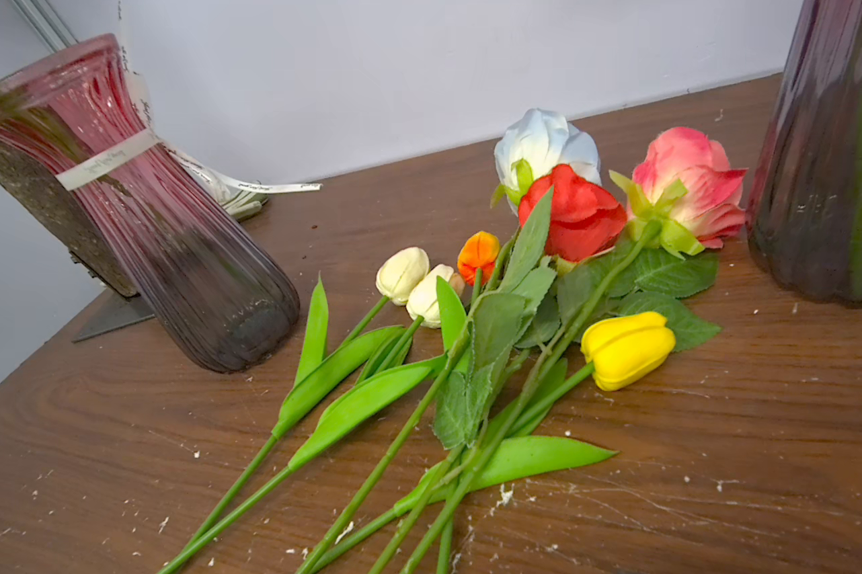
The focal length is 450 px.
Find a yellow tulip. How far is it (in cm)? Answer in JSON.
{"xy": [627, 345], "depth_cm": 22.7}
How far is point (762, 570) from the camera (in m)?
0.170
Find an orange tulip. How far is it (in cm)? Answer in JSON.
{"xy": [479, 252], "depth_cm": 32.7}
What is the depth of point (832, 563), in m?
0.164
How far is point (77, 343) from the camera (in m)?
0.616
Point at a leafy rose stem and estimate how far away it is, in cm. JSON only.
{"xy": [551, 355], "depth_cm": 24.9}
